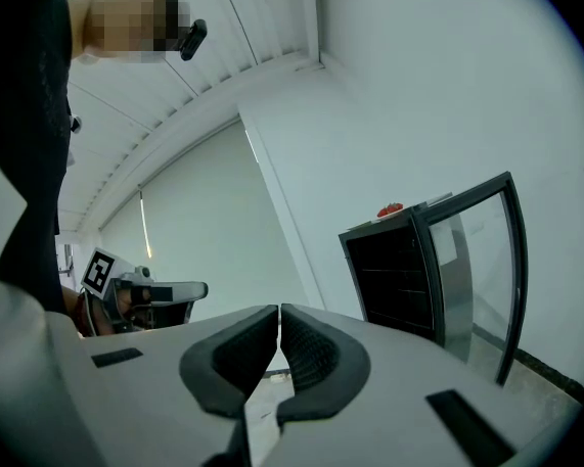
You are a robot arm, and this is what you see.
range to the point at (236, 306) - 1.26 meters.
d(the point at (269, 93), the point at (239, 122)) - 0.43 meters.
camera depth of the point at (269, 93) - 1.20 meters.
